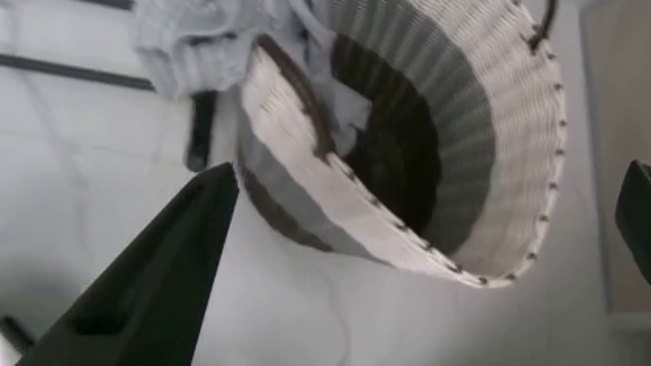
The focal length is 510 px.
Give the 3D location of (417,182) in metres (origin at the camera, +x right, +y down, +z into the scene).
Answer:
(0.161, -0.002, 0.878)

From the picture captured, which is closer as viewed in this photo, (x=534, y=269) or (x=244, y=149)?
(x=244, y=149)

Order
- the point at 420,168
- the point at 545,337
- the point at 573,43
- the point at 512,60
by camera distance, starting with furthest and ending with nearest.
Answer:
the point at 573,43 → the point at 545,337 → the point at 420,168 → the point at 512,60

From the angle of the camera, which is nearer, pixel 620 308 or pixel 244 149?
pixel 244 149

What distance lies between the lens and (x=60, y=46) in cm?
89.8

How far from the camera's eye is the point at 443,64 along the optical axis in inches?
29.95

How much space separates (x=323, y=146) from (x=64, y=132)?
572 millimetres

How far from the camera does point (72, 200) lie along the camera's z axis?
0.847 m

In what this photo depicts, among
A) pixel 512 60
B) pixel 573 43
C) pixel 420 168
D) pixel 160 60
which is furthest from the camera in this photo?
pixel 573 43

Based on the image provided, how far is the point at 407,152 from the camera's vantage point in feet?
2.961

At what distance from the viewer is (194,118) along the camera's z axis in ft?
2.971

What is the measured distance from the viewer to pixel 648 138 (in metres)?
1.018

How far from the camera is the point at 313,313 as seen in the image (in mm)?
904

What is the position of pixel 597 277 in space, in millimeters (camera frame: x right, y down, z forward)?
(614, 214, 1076)

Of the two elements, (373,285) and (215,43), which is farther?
(373,285)

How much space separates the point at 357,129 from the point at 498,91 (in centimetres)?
34.0

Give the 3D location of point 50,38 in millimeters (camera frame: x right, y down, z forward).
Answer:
(-452, -241, 897)

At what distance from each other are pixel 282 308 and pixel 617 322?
730 mm

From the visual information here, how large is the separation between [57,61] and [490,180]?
729 millimetres

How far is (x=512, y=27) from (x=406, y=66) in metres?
0.249

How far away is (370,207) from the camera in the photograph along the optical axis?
502 mm

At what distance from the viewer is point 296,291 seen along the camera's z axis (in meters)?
0.905

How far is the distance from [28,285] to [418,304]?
2.108 feet
